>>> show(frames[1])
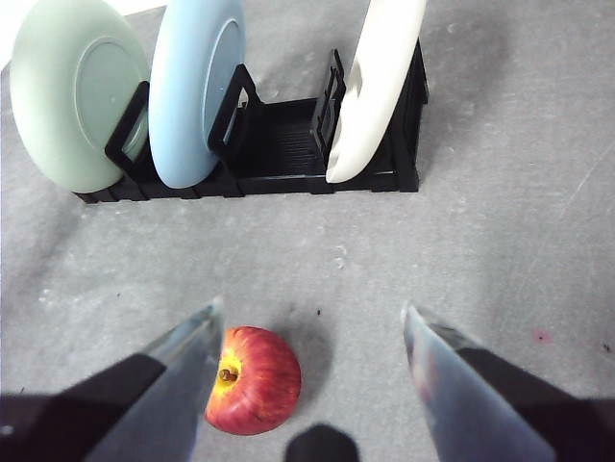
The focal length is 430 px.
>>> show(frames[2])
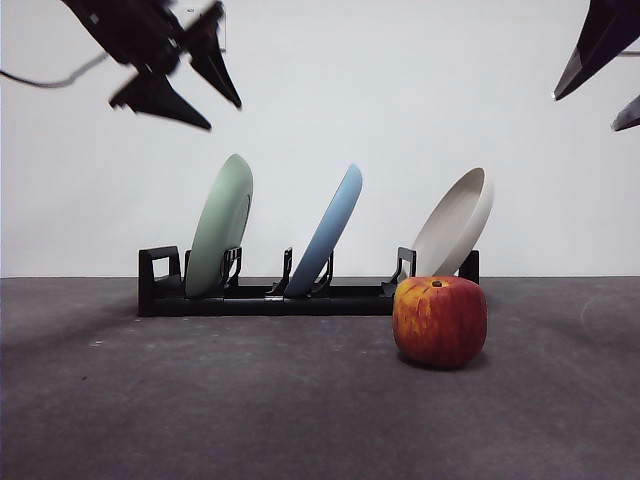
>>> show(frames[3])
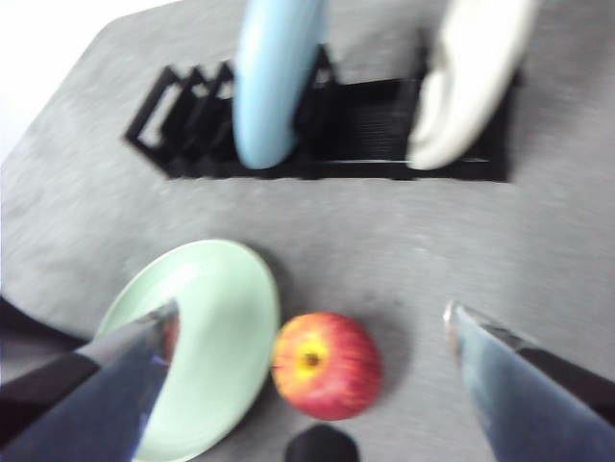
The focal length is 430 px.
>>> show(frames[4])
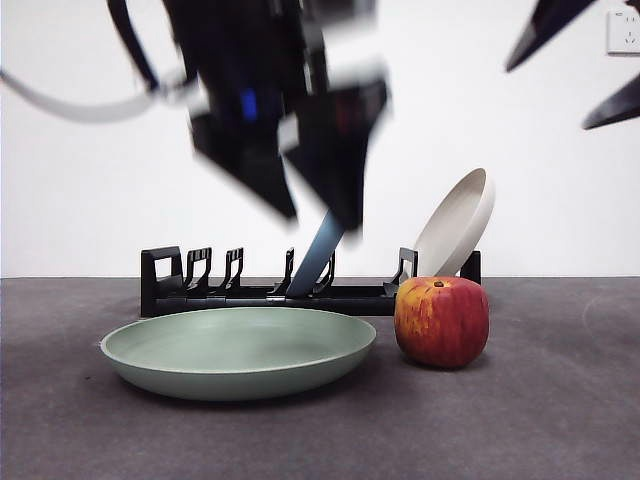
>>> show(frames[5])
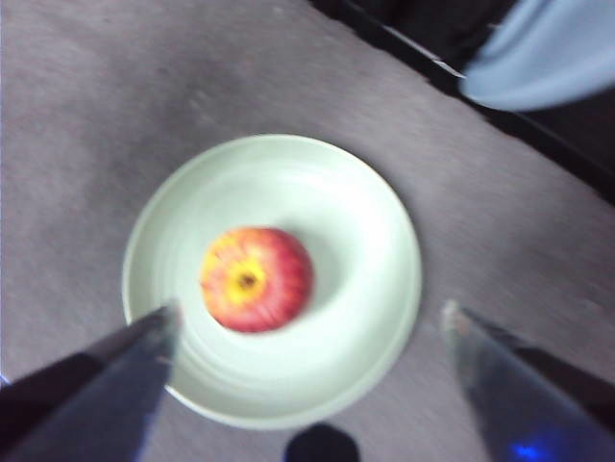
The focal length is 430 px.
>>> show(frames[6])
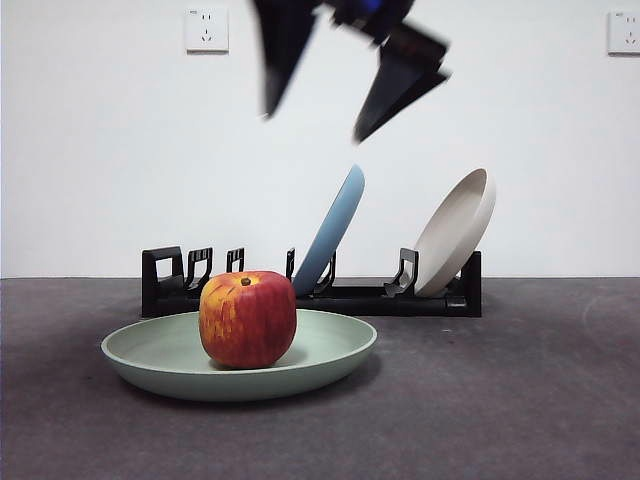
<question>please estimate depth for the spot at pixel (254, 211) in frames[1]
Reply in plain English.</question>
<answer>I'd estimate 43.0 cm.</answer>
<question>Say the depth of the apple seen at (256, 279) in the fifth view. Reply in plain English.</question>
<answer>Somewhere near 24.7 cm.</answer>
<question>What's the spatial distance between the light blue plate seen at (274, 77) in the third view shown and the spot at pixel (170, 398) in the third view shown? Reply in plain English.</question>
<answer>Roughly 28.2 cm.</answer>
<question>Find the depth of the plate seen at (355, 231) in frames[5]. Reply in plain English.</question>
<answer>Looks like 31.2 cm.</answer>
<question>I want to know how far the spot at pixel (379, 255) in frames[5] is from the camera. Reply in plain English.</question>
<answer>Maybe 30.3 cm.</answer>
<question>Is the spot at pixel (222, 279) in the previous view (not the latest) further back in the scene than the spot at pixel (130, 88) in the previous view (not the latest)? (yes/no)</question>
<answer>no</answer>
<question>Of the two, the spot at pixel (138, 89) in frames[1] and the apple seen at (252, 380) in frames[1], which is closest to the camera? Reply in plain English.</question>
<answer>Going with the apple seen at (252, 380) in frames[1].</answer>
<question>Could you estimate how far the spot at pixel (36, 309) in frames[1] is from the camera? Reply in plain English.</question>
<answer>It's 46.4 cm away.</answer>
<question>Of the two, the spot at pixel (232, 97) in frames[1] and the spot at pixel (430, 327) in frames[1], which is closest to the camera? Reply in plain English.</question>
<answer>Looks like the spot at pixel (430, 327) in frames[1].</answer>
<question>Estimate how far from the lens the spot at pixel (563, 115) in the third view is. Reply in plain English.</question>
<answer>About 36.1 cm.</answer>
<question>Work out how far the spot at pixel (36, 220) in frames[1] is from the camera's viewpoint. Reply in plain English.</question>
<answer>It's roughly 54.6 cm from the lens.</answer>
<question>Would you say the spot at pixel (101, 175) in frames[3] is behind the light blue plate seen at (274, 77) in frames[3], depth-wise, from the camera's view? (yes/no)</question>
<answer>yes</answer>
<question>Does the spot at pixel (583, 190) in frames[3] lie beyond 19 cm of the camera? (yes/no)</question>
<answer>yes</answer>
